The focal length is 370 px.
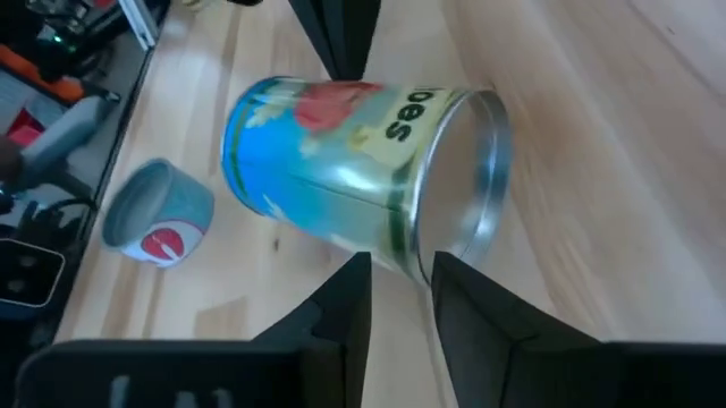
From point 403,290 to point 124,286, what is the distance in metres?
0.209

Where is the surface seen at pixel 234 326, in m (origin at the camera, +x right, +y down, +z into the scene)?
(-0.068, 0.062, 0.190)

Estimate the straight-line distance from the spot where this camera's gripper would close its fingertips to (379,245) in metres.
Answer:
0.010

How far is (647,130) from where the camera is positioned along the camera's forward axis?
5.42 inches

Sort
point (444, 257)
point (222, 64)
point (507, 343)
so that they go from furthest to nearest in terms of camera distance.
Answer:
point (222, 64) > point (444, 257) > point (507, 343)

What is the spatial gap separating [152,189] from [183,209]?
3.8 centimetres

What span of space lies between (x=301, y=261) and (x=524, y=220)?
0.107 meters

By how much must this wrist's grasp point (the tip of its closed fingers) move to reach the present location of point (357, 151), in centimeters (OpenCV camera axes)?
(-1.3, -3.5, 0.3)

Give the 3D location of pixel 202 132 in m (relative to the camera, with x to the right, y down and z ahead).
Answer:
(-0.134, -0.062, 0.302)

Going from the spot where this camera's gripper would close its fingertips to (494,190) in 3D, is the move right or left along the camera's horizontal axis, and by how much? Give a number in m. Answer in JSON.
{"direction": "right", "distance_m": 0.041}

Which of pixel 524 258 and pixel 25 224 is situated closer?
pixel 524 258

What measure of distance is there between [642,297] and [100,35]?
2.398 feet

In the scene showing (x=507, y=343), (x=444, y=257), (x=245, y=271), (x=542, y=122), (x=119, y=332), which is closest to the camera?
(x=507, y=343)

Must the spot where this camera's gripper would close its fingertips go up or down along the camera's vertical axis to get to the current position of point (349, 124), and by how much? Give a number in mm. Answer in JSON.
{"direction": "up", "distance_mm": 45}

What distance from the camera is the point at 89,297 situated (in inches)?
10.58

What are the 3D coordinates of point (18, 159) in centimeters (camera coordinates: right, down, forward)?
(-70.0, -9.6, 73.7)

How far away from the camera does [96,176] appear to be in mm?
362

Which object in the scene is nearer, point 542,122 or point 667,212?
point 667,212

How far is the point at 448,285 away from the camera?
0.295 ft

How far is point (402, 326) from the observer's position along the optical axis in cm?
14.8

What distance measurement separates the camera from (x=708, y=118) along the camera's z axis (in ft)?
0.426

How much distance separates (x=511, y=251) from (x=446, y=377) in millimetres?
53

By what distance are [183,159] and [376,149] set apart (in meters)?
0.241

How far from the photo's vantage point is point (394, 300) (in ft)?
0.507

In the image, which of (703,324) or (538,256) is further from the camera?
(538,256)

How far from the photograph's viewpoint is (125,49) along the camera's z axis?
1.713 feet

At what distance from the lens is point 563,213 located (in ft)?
0.454
